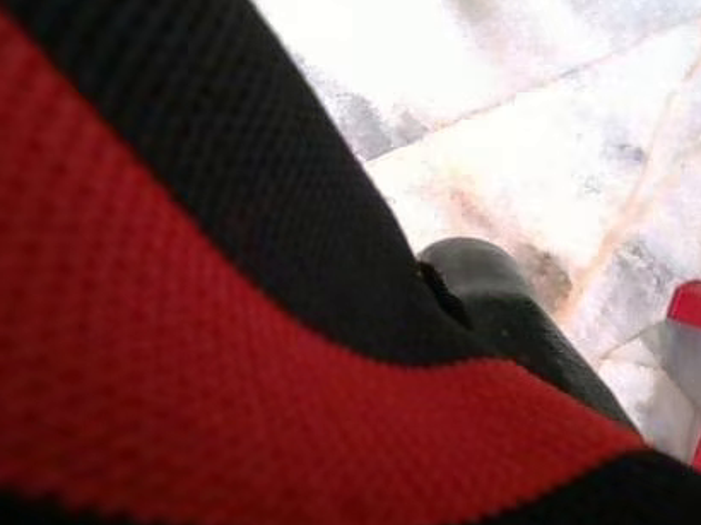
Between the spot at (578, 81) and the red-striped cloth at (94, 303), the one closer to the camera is the red-striped cloth at (94, 303).
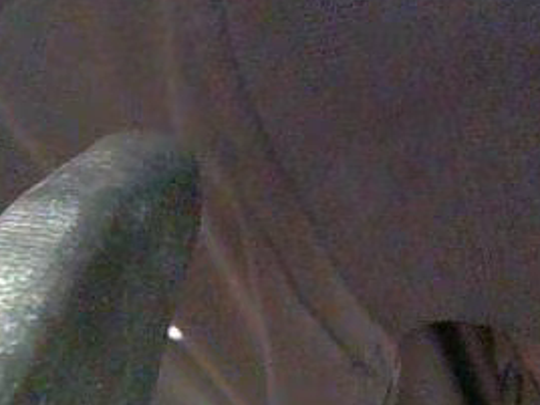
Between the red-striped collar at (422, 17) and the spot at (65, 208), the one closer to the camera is the spot at (65, 208).
